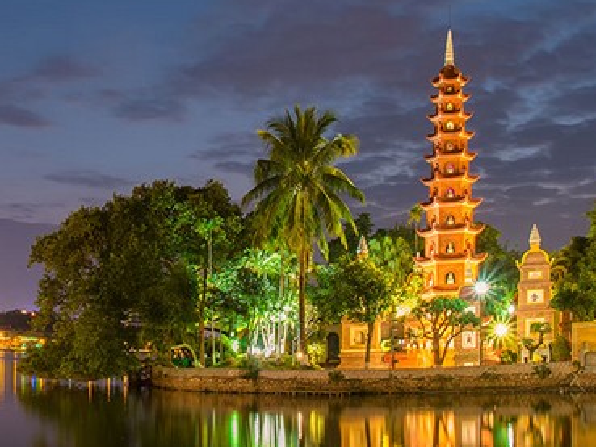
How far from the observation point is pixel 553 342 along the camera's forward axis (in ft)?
176

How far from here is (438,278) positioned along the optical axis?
2584 inches

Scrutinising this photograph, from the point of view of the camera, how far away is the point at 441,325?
168ft

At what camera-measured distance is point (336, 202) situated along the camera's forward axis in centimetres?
4693

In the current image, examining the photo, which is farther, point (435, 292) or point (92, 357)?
point (435, 292)

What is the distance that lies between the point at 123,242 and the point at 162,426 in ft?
65.9

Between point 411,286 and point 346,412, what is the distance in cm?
1982

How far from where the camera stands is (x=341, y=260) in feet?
176

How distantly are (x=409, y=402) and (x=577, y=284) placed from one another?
16.0 meters

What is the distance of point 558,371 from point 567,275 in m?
13.3

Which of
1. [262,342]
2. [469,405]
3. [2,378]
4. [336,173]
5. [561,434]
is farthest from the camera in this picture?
[2,378]

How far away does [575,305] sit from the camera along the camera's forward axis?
54386 millimetres

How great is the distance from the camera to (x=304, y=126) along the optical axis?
46944mm

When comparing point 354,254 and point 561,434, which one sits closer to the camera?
point 561,434

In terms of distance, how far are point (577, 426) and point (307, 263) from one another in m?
18.6

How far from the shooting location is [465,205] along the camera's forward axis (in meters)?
65.9

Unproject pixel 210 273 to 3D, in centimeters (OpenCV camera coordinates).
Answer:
(-444, 254, 5137)

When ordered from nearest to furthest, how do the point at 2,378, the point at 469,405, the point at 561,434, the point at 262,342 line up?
the point at 561,434, the point at 469,405, the point at 262,342, the point at 2,378

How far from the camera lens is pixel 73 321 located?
53907 mm

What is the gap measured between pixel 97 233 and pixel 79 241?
1041 millimetres

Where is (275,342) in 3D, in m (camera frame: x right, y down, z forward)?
(-1.30, 6.80, 57.70)

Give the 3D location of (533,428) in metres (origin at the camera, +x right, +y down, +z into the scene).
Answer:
(7.28, 6.35, 31.68)

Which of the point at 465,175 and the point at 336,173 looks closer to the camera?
the point at 336,173
